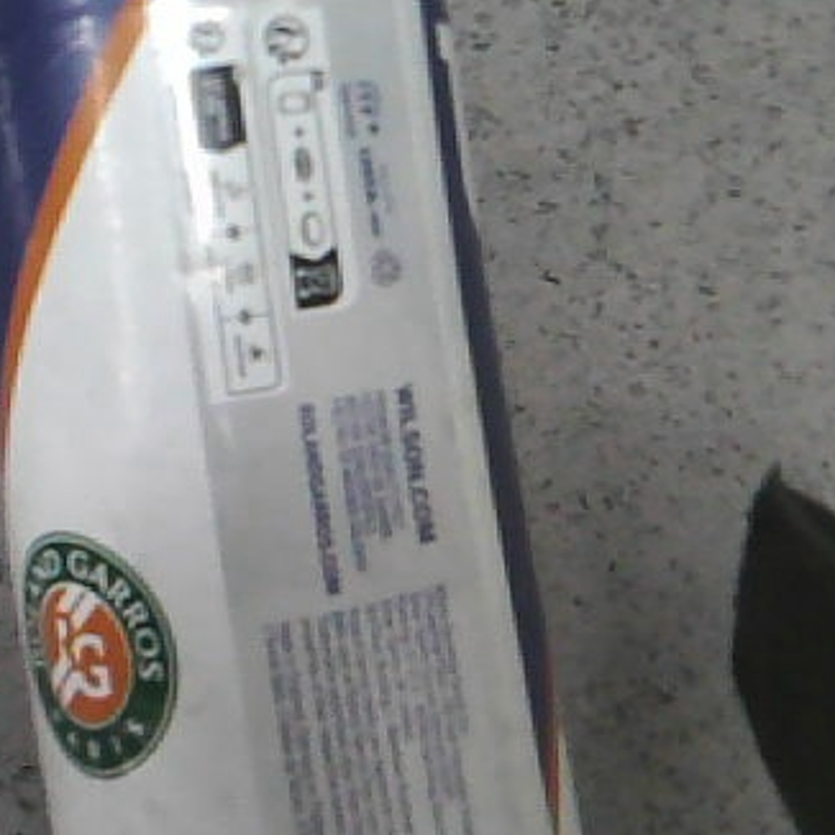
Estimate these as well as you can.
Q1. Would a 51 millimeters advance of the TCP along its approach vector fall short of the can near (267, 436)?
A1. No

